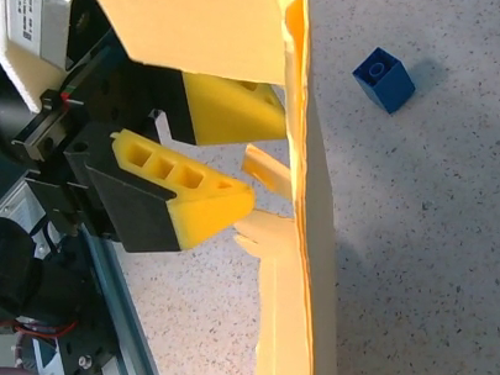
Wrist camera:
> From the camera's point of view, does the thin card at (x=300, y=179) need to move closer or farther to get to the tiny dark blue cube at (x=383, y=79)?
farther
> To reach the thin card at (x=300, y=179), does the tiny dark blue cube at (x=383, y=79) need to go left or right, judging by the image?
left
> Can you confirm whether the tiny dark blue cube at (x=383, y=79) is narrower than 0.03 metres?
no
